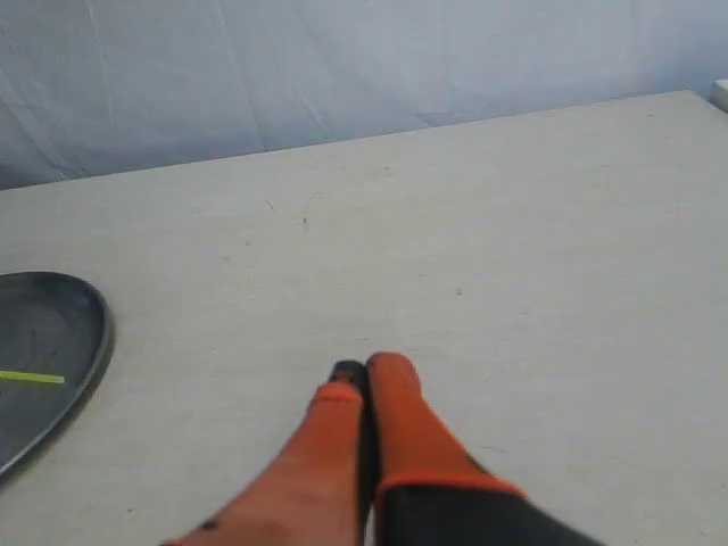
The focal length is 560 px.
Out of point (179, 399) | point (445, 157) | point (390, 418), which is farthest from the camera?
point (445, 157)

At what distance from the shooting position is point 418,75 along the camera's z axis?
2.197 feet

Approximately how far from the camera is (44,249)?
0.558m

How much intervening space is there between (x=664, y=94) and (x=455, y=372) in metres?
0.496

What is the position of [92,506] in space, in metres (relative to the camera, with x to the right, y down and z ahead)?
(-0.151, 0.145, 0.318)

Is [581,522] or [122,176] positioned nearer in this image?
[581,522]

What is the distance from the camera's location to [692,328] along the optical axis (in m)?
0.369

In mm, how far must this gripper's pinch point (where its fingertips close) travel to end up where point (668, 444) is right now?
257

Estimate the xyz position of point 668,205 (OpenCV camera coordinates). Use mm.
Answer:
(262, -37, 484)

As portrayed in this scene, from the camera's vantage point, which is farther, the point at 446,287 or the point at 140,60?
the point at 140,60

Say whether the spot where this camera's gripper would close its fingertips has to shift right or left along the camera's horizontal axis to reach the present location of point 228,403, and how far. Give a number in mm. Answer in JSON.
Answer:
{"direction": "left", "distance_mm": 89}

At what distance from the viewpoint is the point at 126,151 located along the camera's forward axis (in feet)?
2.394

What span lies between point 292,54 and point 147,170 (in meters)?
0.224

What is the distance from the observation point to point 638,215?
47.8 centimetres

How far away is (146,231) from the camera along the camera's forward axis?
1.850ft

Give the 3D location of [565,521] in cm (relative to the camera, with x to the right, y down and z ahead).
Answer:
(10.0, 13.4, 27.8)

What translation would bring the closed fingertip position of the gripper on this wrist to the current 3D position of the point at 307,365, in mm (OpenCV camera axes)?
(-39, 47, 264)

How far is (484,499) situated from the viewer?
0.067 meters

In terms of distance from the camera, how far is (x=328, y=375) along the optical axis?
0.374 m

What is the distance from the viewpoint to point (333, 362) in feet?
1.255

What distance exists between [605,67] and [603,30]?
0.046m

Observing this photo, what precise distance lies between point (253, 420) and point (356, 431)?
286 mm

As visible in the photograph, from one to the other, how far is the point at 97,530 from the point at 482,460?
0.213m

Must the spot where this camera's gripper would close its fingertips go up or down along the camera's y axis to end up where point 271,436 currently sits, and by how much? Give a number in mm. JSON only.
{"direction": "down", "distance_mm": 80}

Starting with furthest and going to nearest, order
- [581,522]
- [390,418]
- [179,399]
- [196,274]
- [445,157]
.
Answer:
[445,157] → [196,274] → [179,399] → [581,522] → [390,418]

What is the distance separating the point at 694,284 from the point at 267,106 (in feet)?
1.637

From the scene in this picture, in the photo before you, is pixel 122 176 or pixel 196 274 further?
pixel 122 176
